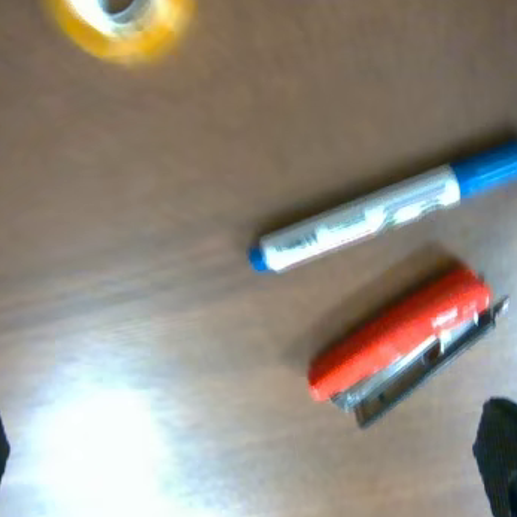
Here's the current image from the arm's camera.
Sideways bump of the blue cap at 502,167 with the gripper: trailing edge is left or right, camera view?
left
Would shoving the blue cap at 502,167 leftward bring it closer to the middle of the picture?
yes
